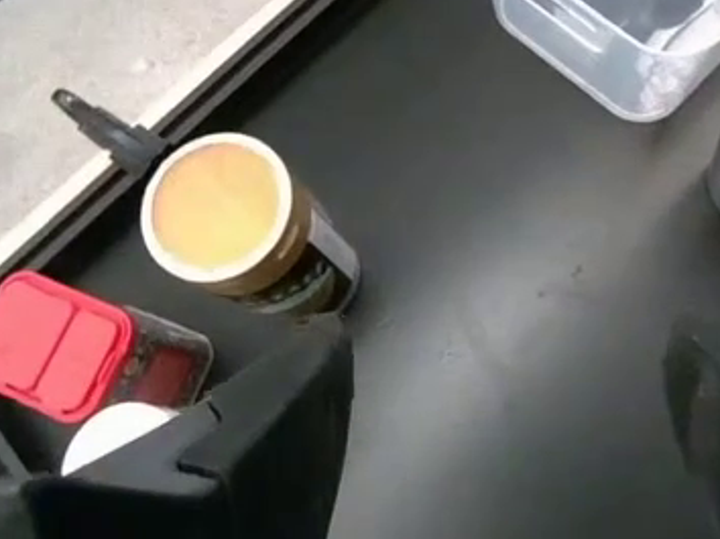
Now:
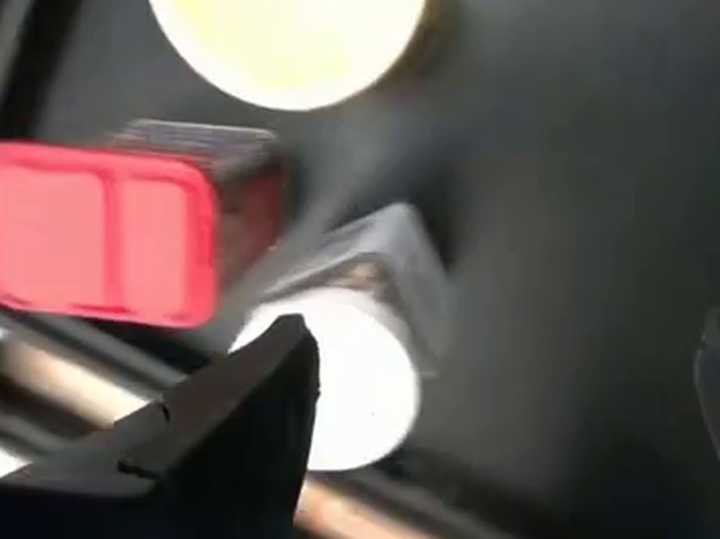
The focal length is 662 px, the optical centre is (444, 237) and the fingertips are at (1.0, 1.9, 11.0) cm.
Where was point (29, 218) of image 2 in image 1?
[16, 316]
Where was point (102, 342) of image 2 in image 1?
out of view
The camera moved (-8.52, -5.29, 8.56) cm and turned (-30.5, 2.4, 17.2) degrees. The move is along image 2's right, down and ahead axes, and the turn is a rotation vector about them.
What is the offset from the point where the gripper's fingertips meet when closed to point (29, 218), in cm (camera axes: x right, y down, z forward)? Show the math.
Same point in image 1: (16, 316)
Lens distortion: small
With the camera's turn undone = (16, 316) rotated by (30.5, -2.4, -17.2) degrees = (-47, 93)
Shift in y = 93 − 218 = -125 px
Pixels from centre = 93 − 237 = -144 px
Depth = (focal length × move down − pixels from centre × move ahead) ÷ shift = (662 × (-5.29) − (-144) × 8.56) ÷ (-125) = (-3501.98 − (-1232.64)) ÷ (-125) = -2269.34 ÷ (-125) = 18.2 cm
Right of the camera = (x − centre x) × depth ÷ focal length = (29 − 444) × 18.2 ÷ 662 = -11.4 cm
Down from the camera = (y − centre y) × depth ÷ focal length = (218 − 237) × 18.2 ÷ 662 = -0.5 cm
From the fingertips = (right, down, depth) − fingertips = (-11.4, -0.5, 18.2) − (1.0, 1.9, 11.0) = (-12.4, -2.4, 7.2) cm
If I closed now, would that point be between the fingertips? no
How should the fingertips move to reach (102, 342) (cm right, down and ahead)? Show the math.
Same point in image 1: out of view, so can't triangulate
Depth by eye ≈ 28.8 cm
Right of the camera = (x − centre x) × depth ÷ focal length = (102 − 444) × 28.8 ÷ 662 = -14.9 cm
Down from the camera = (y − centre y) × depth ÷ focal length = (342 − 237) × 28.8 ÷ 662 = 4.6 cm
From the fingertips = (right, down, depth) − fingertips = (-14.9, 4.6, 28.8) − (1.0, 1.9, 11.0) = (-15.9, 2.7, 17.8) cm
If I closed now, would that point be between the fingertips? no
